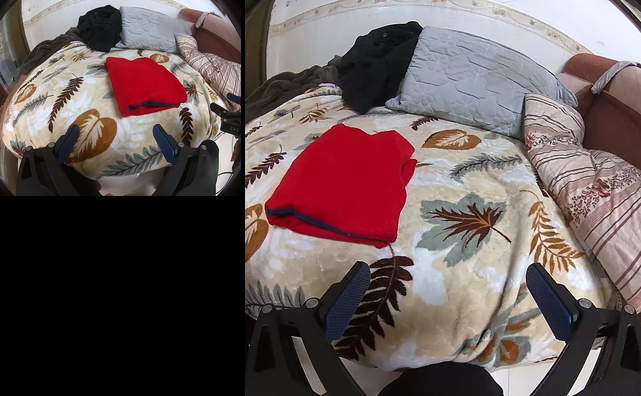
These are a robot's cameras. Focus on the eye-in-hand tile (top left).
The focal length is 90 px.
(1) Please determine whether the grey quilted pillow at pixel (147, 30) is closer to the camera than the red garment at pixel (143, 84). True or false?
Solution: false
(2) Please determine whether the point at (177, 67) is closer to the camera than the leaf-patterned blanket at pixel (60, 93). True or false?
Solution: false
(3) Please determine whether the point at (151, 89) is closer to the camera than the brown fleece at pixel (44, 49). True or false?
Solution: true
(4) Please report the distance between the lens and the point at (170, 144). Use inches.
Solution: approximately 2.6 inches
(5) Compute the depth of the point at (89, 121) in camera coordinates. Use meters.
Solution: approximately 0.207 meters
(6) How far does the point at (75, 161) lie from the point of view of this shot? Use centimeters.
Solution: approximately 15.6 centimeters
